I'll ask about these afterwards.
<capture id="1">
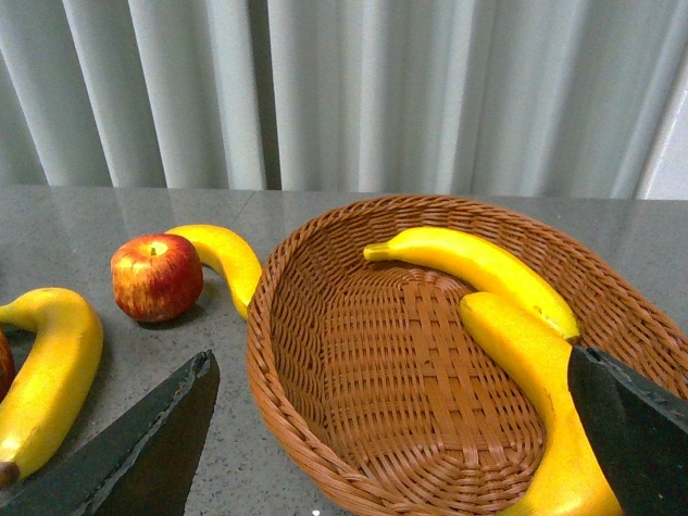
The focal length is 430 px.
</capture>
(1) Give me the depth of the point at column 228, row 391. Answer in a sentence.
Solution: In this image, the depth of the point at column 228, row 391 is roughly 29.7 cm.
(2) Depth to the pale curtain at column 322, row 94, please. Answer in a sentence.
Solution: The pale curtain at column 322, row 94 lies at roughly 60.3 cm from the camera.
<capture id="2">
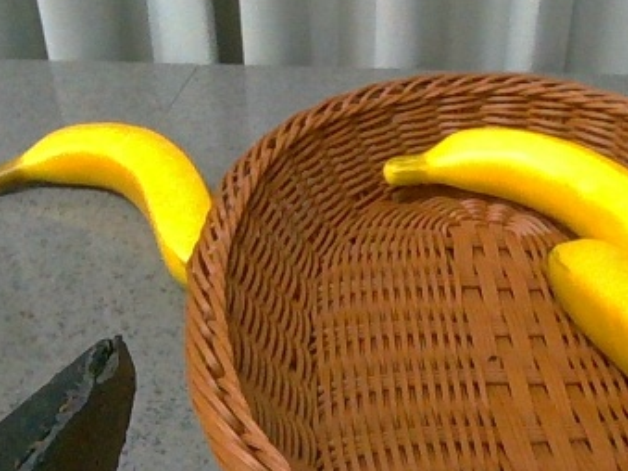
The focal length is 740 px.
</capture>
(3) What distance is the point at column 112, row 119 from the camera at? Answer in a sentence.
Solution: The point at column 112, row 119 sits 54.3 cm from the camera.
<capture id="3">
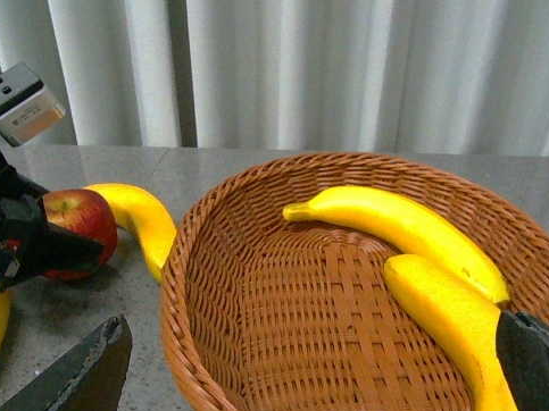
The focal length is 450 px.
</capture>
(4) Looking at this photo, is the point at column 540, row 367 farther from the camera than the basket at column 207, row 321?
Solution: no
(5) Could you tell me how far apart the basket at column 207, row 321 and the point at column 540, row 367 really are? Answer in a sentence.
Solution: From the basket at column 207, row 321 to the point at column 540, row 367 it is 21.3 cm.
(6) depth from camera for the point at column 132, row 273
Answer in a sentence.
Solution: The point at column 132, row 273 sits 37.5 cm from the camera.
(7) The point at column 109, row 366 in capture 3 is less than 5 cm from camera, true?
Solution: no
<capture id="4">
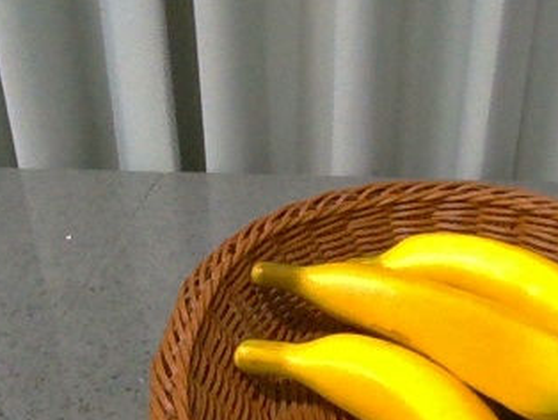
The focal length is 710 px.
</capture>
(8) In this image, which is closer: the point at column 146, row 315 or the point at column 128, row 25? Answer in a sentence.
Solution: The point at column 146, row 315 and the point at column 128, row 25 differ in depth, and the closer of them is the point at column 146, row 315.
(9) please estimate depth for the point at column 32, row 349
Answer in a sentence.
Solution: Looking through the camera, the point at column 32, row 349 is about 39.4 cm away.
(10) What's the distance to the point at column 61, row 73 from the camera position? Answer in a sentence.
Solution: The depth at the point at column 61, row 73 is 65.2 cm.
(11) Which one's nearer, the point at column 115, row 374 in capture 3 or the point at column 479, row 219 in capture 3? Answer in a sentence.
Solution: Between the point at column 115, row 374 in capture 3 and the point at column 479, row 219 in capture 3, the one more in the foreground is the point at column 115, row 374 in capture 3.
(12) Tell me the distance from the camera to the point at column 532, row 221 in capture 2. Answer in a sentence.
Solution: The distance between the lens and the point at column 532, row 221 in capture 2 is 39.0 cm.
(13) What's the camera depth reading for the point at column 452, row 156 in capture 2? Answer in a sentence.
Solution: The photo places the point at column 452, row 156 in capture 2 at a depth of 39.8 cm.
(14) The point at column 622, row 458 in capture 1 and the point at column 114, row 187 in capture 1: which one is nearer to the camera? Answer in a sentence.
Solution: When the point at column 622, row 458 in capture 1 and the point at column 114, row 187 in capture 1 are compared by distance to the camera, the closer is the point at column 622, row 458 in capture 1.
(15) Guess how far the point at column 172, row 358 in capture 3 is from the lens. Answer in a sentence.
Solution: The camera's distance to the point at column 172, row 358 in capture 3 comes out to 20.7 cm.
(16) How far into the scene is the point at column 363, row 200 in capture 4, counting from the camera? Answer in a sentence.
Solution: The camera sees the point at column 363, row 200 in capture 4 at a depth of 42.0 cm.
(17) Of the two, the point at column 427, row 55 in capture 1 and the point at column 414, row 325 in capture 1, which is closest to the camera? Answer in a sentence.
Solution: In the comparison between the point at column 427, row 55 in capture 1 and the point at column 414, row 325 in capture 1, the closer to the camera is the point at column 414, row 325 in capture 1.
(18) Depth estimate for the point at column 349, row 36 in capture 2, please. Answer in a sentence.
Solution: From the lens, the point at column 349, row 36 in capture 2 is about 64.5 cm away.
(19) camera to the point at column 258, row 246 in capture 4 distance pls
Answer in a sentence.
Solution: Along the camera's viewing axis, the point at column 258, row 246 in capture 4 is 37.7 cm out.
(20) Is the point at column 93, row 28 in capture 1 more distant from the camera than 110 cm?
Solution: no
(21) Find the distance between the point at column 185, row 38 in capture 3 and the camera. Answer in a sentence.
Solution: The distance between the lens and the point at column 185, row 38 in capture 3 is 59.0 cm.
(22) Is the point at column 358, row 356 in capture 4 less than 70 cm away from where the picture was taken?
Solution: yes
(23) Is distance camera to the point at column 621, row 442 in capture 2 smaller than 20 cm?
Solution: no
